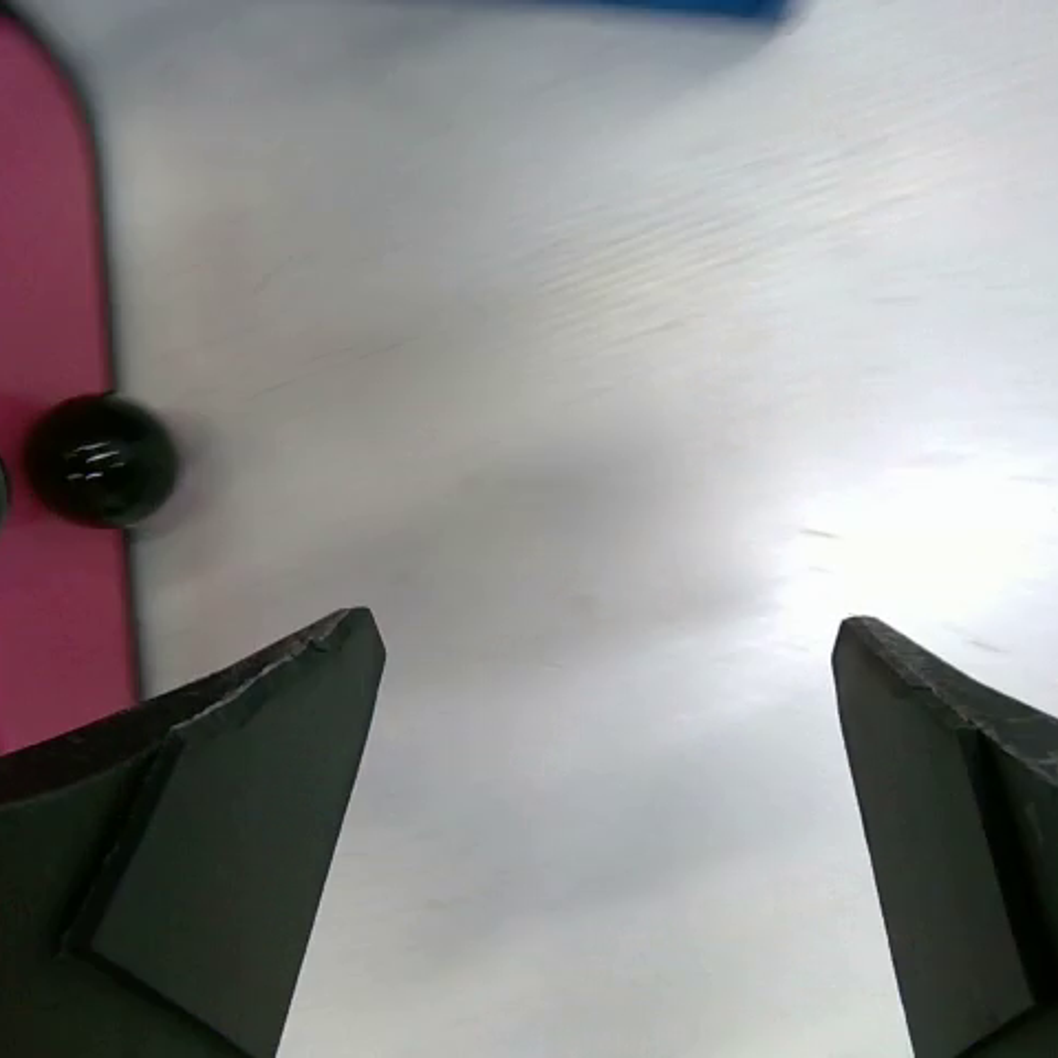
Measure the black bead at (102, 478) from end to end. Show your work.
Real size ≈ 2.9 cm
Opposite edges: (102, 395), (102, 527)
Size in pixels = 527 - 395 = 132 px
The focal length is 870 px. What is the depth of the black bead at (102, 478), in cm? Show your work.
Distance = focal length * real size / size in pixels = 870 * 2.9 / 132 = 19.1 cm
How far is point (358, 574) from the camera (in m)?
0.234
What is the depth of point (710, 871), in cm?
25.0
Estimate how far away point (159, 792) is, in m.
0.084
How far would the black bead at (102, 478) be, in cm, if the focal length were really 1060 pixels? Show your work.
Distance = focal length * real size / size in pixels = 1060 * 2.9 / 132 = 23.3 cm
